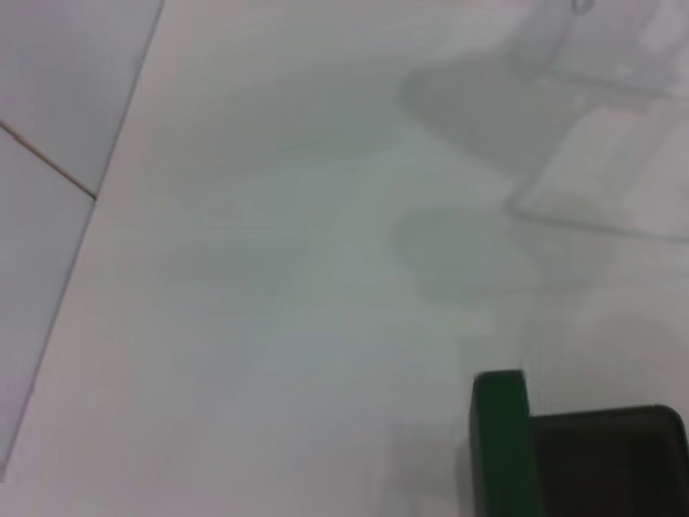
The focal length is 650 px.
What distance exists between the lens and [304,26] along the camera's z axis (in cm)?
46.7

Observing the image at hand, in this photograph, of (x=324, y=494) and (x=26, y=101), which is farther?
(x=26, y=101)

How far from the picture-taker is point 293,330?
13.90 inches

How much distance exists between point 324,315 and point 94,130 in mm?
238

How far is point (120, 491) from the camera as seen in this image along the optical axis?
0.351 m

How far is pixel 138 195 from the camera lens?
45.4 cm

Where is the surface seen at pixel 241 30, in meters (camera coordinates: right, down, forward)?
(-0.071, -0.173, 0.493)

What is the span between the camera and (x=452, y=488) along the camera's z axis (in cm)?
28.2

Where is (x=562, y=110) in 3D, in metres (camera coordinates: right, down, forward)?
(0.118, -0.080, 0.348)

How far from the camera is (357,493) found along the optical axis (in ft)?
0.977

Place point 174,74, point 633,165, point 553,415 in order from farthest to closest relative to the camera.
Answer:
point 174,74
point 633,165
point 553,415

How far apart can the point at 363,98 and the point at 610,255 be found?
18.4 centimetres

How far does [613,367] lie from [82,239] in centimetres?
34.6

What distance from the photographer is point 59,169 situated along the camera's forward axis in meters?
0.439

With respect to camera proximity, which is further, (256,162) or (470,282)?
(256,162)

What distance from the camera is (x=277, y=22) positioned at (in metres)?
0.481

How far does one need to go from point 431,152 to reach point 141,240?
7.79 inches

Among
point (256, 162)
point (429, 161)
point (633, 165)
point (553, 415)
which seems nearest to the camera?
point (553, 415)

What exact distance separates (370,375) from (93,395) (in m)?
0.175

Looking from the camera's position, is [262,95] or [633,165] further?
[262,95]

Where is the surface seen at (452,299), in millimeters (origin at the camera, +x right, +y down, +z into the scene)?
(57, 19, 323)

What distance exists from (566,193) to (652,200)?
3.8 centimetres

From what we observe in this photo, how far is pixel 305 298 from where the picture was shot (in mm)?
359
